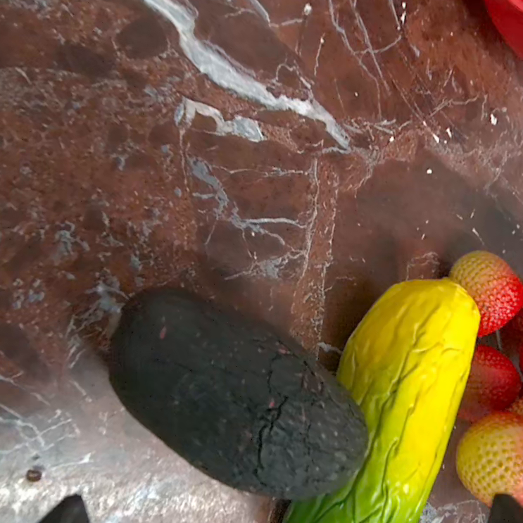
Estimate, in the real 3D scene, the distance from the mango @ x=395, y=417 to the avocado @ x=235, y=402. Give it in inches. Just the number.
2.8
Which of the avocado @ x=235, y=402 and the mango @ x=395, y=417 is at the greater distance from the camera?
mango
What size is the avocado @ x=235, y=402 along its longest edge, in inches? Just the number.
3.5
